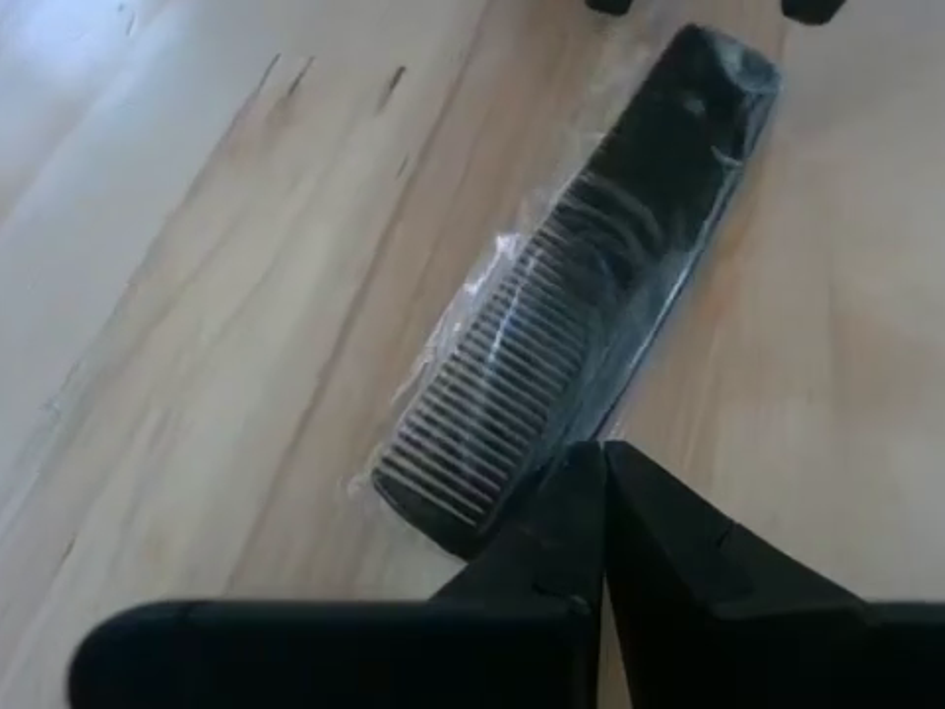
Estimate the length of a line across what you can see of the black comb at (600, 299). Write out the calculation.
Physical span ≈ 3.0 cm
Edge pixels: (522, 247), (654, 336)
Apparent span = sqrt((654 - 522)^2 + (336 - 247)^2) = 159 px
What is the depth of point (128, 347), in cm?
13.4
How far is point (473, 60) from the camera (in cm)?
15.7
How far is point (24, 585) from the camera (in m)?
0.113
